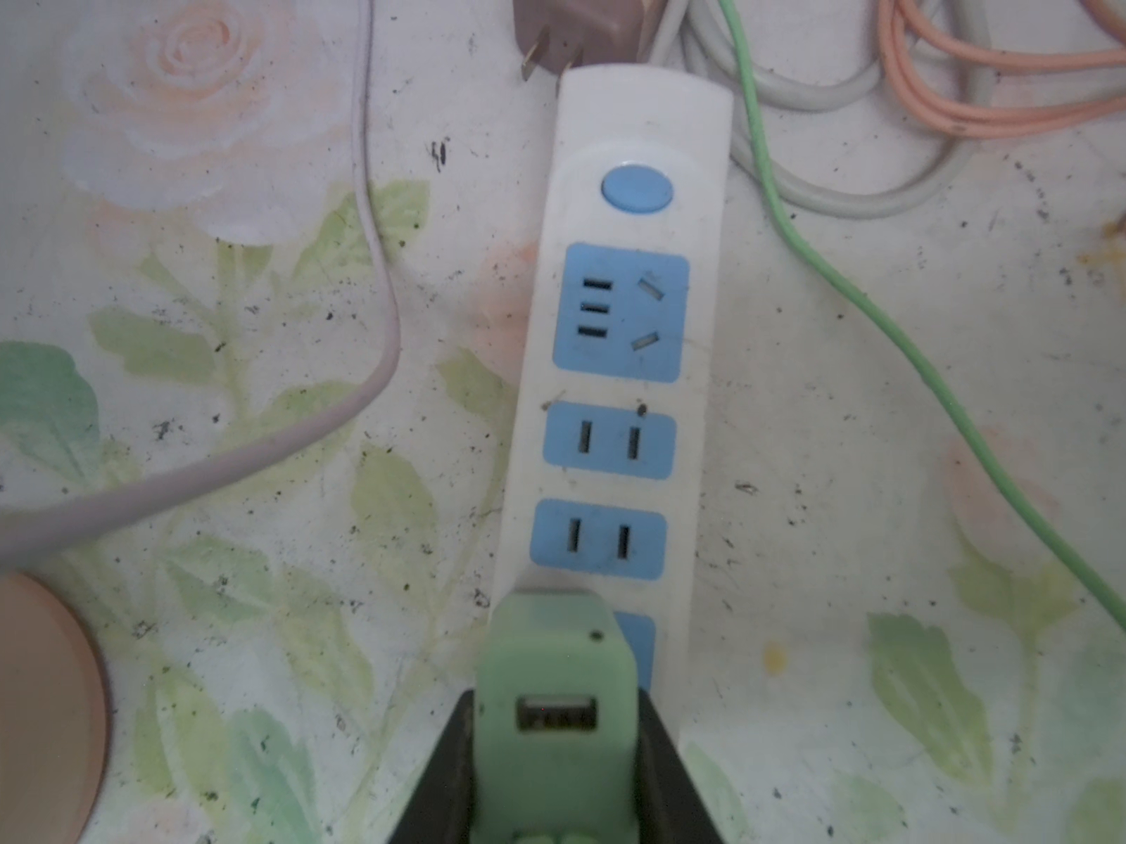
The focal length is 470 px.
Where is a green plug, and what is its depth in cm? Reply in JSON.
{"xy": [558, 702], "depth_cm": 7.6}
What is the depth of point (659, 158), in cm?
13.3
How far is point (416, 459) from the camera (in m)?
0.152
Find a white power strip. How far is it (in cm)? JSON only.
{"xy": [623, 366], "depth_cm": 12.6}
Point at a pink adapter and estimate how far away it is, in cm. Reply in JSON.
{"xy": [579, 29], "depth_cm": 15.0}
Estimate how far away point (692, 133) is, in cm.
13.3
